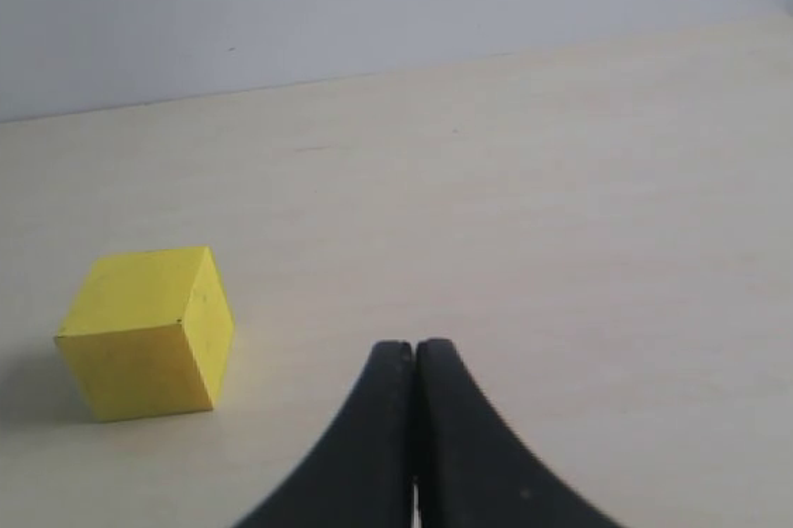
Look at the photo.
In this image, is the cube located at (147,332) narrower than 19 centimeters? True or false?
True.
Work out how far the cube located at (147,332) is from the camera's viewpoint.
30.7 centimeters.
